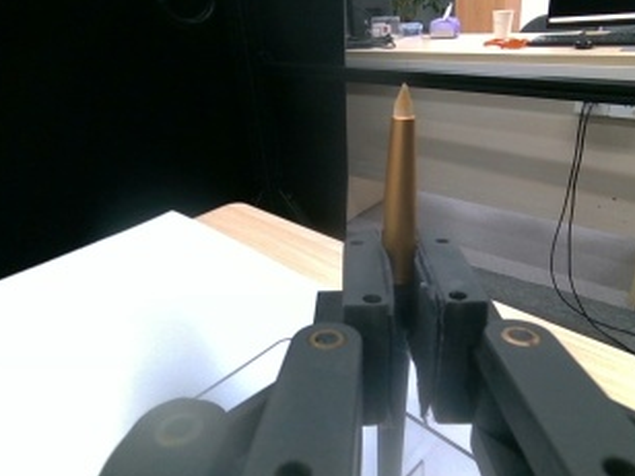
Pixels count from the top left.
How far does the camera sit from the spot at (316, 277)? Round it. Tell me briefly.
50 cm from the camera.

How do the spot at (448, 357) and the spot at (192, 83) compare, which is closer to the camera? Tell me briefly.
The spot at (448, 357) is the nearer one.

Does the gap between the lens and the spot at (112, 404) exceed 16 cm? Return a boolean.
true

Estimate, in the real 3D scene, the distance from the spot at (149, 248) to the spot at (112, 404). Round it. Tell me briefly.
Close to 25 cm.

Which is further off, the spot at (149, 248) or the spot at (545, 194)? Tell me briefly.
I'd go with the spot at (545, 194).

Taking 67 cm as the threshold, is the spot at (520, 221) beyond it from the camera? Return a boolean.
true

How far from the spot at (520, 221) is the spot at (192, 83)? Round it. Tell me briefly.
Straight line: 116 cm.

